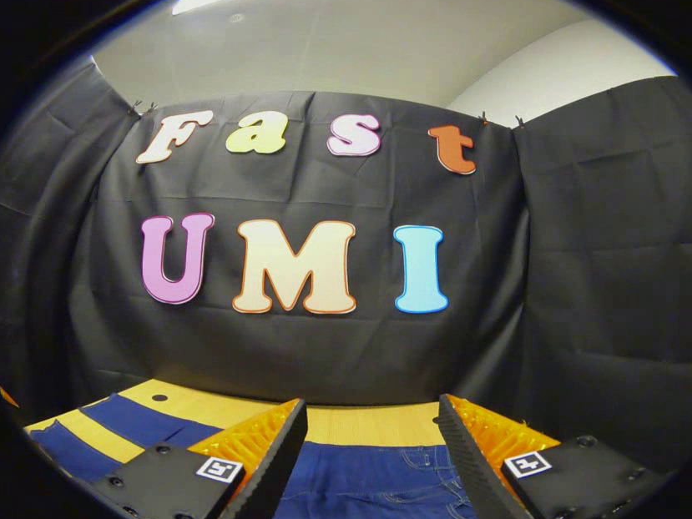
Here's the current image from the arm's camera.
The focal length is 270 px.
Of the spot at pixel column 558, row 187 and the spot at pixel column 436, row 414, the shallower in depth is the spot at pixel column 436, row 414.
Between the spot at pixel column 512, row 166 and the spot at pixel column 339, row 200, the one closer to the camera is the spot at pixel column 339, row 200.
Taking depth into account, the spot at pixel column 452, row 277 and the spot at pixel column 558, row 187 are 64.6 centimeters apart.
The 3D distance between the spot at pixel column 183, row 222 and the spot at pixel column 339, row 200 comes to 51.5 centimeters.
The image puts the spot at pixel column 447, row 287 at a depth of 81.0 centimeters.
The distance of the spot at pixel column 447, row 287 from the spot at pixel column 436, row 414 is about 46.3 centimeters.
